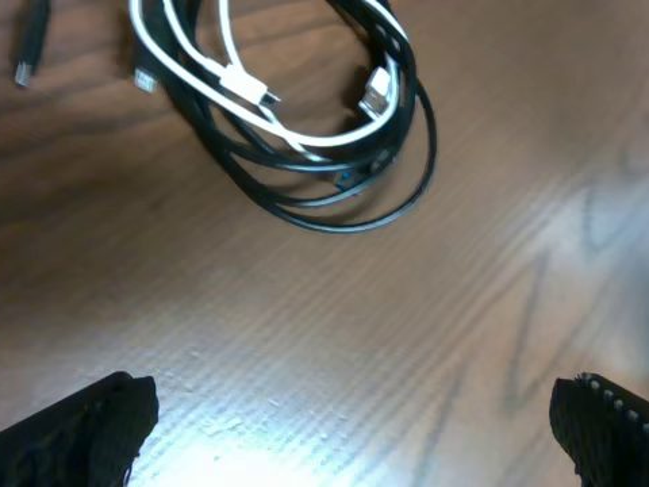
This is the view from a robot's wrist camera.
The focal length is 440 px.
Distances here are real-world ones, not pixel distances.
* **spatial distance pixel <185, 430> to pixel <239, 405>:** 2.2 cm.
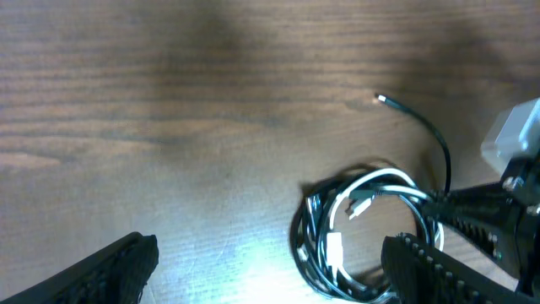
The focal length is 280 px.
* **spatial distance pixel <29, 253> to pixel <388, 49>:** 34.7 cm.
